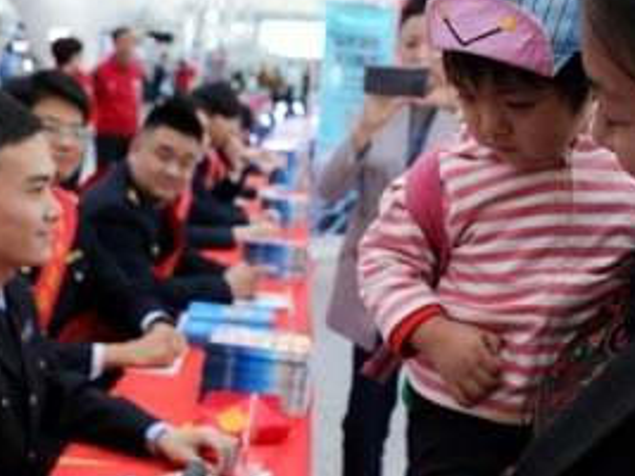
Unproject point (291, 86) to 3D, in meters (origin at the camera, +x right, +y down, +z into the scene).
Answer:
(-0.64, -3.50, 22.45)

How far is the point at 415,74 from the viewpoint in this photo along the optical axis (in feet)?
7.79

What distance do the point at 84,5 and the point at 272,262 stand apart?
7.92 meters

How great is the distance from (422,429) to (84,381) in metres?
1.06

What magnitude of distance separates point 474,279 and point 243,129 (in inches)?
296

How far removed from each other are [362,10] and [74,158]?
3.10 metres

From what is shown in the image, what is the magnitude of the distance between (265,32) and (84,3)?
61.1 feet

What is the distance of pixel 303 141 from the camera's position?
347 inches

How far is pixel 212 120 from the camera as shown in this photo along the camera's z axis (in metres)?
5.83

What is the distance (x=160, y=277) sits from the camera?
3507 mm

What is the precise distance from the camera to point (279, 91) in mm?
19729

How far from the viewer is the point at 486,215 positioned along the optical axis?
1130 millimetres

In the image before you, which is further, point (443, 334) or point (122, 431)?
point (122, 431)

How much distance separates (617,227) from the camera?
3.51 ft

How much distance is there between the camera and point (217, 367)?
2.16 m

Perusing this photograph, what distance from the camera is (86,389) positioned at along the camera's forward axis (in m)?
1.95

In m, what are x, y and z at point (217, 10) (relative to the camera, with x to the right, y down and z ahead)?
(-2.88, -6.43, 27.38)

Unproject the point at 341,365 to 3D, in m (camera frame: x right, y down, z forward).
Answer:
(0.12, 0.63, 4.63)

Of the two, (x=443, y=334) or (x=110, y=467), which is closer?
(x=443, y=334)

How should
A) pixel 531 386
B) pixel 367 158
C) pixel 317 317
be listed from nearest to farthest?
pixel 531 386 < pixel 367 158 < pixel 317 317

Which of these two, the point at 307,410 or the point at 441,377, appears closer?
the point at 441,377

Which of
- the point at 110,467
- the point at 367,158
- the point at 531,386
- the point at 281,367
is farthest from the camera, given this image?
the point at 367,158

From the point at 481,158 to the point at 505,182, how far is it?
2.3 inches
